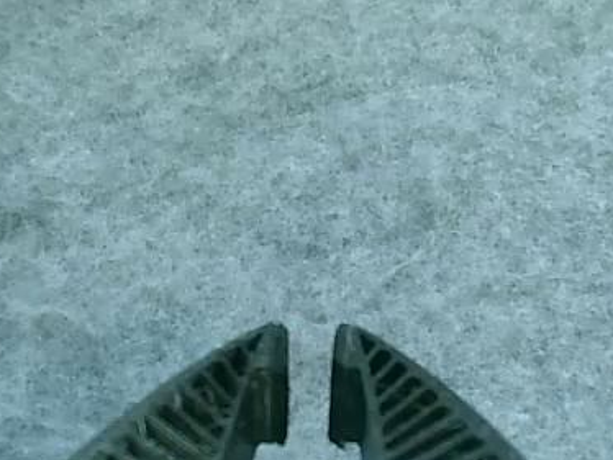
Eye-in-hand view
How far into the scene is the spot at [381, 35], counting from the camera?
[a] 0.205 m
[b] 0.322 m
a
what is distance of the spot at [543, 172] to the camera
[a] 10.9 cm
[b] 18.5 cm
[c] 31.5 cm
b
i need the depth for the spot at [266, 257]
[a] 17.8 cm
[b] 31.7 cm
a
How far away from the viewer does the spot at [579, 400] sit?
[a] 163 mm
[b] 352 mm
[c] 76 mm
a
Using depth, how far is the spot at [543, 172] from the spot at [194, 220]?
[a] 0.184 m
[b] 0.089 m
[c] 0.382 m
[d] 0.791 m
b
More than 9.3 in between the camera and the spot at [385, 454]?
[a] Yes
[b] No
b
